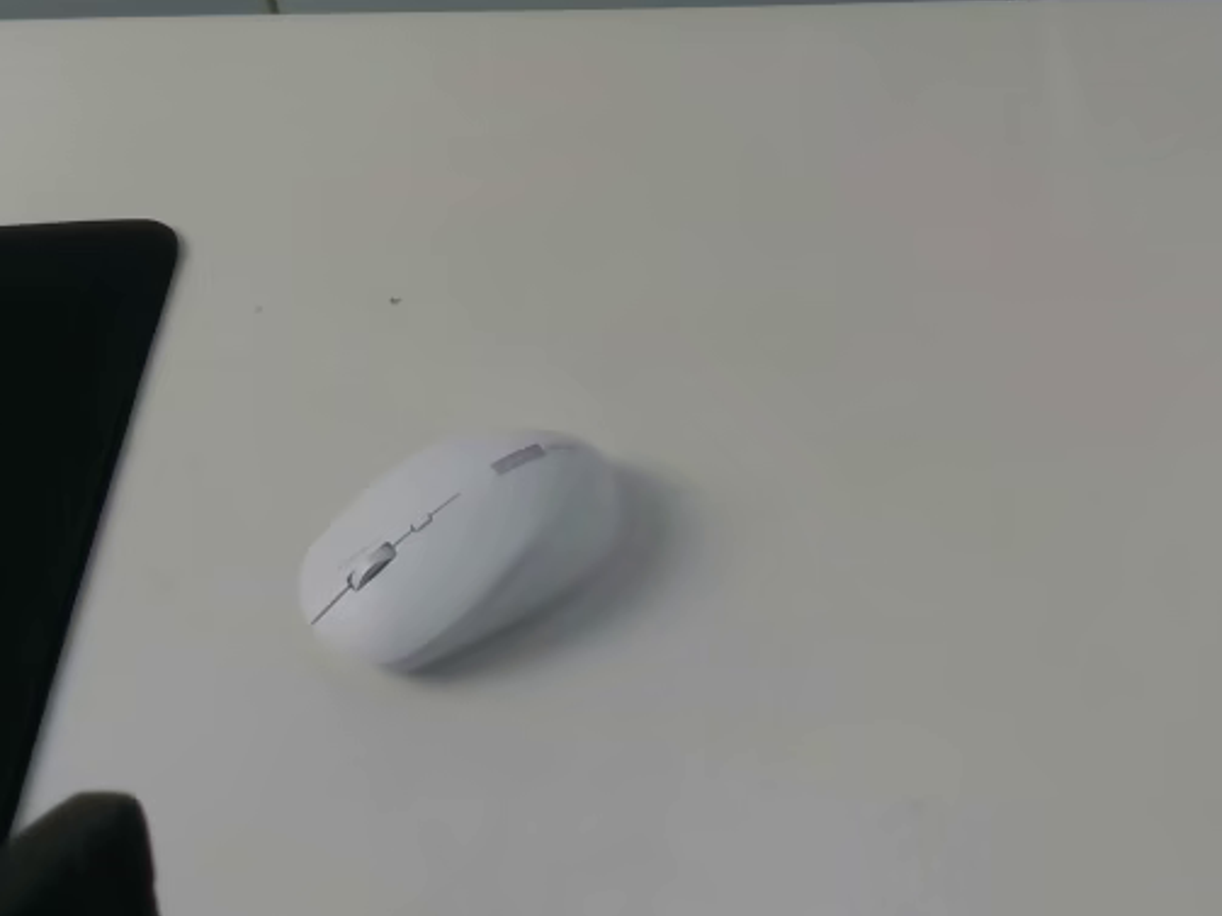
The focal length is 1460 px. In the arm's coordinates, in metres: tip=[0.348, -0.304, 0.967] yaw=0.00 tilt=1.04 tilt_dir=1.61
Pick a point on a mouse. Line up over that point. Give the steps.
Mouse: pixel (482, 528)
Spot straight below the gripper: below the image
Offset right in the image ≈ -0.076 m
Offset up in the image ≈ 0.191 m
Image right, in the arm's axes = (cos(yaw), sin(yaw)) = (cos(0.00), sin(0.00)) = (1.000, 0.000)
Image up, in the arm's axes = (-sin(yaw), cos(yaw)) = (0.000, 1.000)
Move = offset right × image right + offset up × image up = -0.076 × (1.000, 0.000) + 0.191 × (0.000, 1.000) = (-0.076, 0.191) m
New position = tip + move = (0.348, -0.304) + (-0.076, 0.191) = (0.272, -0.113) m
Distance to move = √((-0.076)² + 0.191²) = 0.206 m
Lined up before moving (within 0.02 m)? 0.206 ≥ 0.02, so no
